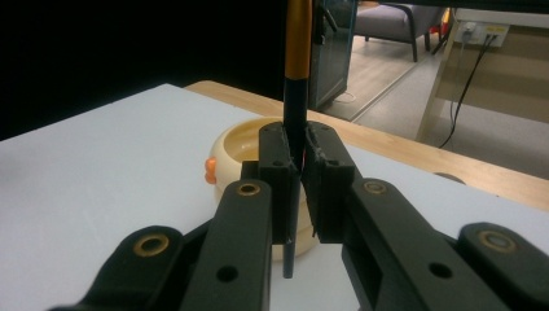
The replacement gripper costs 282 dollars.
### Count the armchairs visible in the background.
One

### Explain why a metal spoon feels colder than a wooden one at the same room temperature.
Metal conducts heat away from your hand faster than wood does.

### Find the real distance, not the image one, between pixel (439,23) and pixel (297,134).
431.0 centimetres

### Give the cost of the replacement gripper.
282 dollars

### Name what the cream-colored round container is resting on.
A white tabletop

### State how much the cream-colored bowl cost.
The photo doesn't show what the bowl cost, so I can't tell.

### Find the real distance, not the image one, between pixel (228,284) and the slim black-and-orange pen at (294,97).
6.9 centimetres

